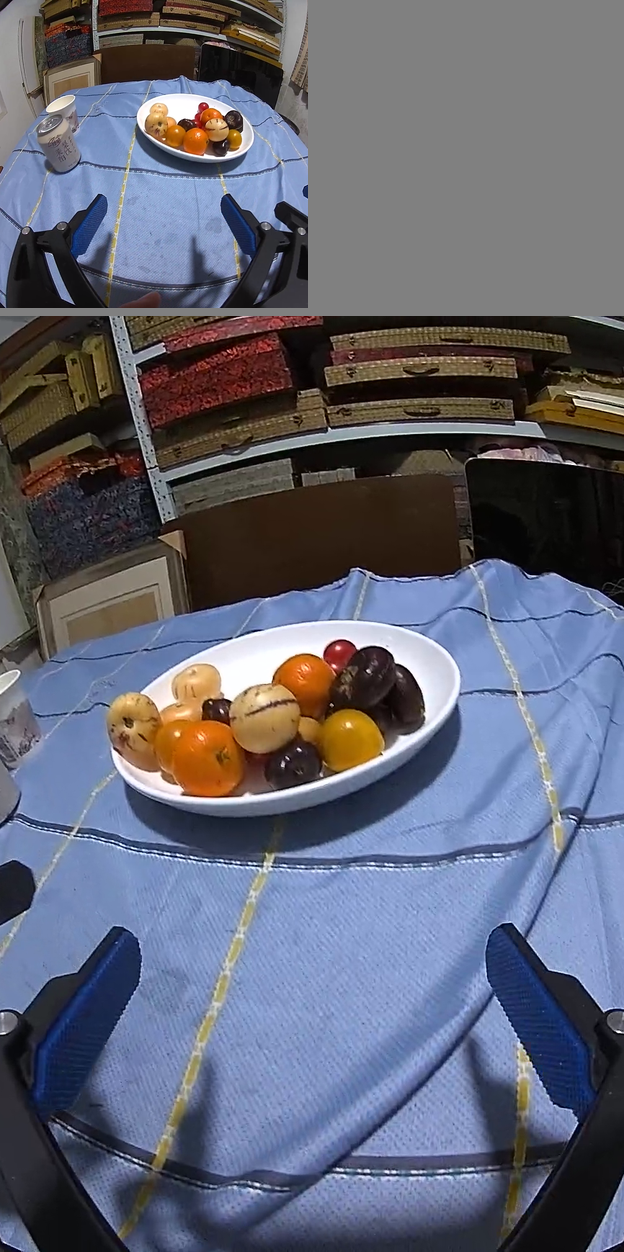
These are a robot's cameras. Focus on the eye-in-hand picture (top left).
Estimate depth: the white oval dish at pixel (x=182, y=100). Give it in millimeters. 381 millimeters
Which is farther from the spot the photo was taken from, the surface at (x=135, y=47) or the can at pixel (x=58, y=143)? The surface at (x=135, y=47)
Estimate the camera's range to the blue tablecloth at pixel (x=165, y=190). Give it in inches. 8 inches
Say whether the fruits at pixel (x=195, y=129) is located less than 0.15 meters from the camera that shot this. No
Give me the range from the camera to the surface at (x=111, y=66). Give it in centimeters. 108 centimeters
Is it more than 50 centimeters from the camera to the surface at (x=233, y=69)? Yes
